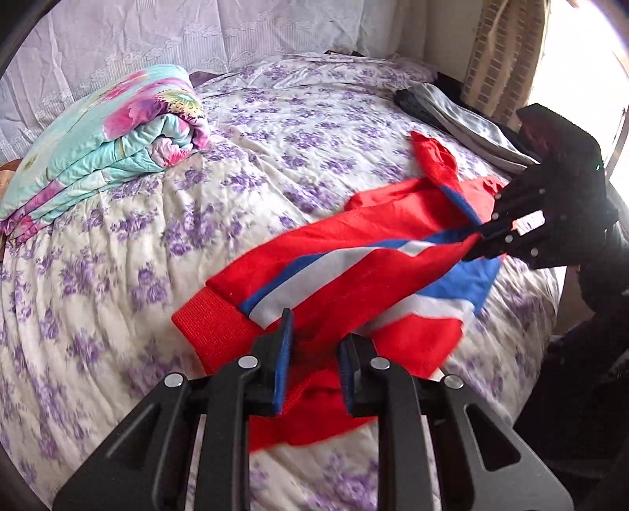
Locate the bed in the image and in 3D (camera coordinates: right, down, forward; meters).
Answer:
(118, 275), at (-0.196, 0.017, 0.186)

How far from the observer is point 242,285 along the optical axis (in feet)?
0.543

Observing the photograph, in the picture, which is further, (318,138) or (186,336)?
(318,138)

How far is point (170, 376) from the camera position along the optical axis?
6.5 centimetres

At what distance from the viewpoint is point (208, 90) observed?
51.2 centimetres

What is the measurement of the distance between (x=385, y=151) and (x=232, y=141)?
0.279 metres

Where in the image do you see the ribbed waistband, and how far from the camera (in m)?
[212,334], 0.144 m

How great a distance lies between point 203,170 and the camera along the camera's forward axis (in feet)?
0.945

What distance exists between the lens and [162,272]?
0.198 metres

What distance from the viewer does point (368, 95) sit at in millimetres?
624

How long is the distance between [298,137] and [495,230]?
35.4 centimetres

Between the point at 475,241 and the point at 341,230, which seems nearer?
the point at 475,241

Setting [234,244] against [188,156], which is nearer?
[234,244]

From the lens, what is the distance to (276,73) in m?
0.552

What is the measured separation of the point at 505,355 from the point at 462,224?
0.552 feet

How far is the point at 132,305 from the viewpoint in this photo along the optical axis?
0.566 feet

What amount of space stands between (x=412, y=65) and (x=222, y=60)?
732mm

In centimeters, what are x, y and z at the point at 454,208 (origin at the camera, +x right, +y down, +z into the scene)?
(18.5, -6.6, 27.3)

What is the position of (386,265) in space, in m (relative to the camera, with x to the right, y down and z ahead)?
(0.043, 0.004, 0.136)

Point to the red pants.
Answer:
(366, 252)
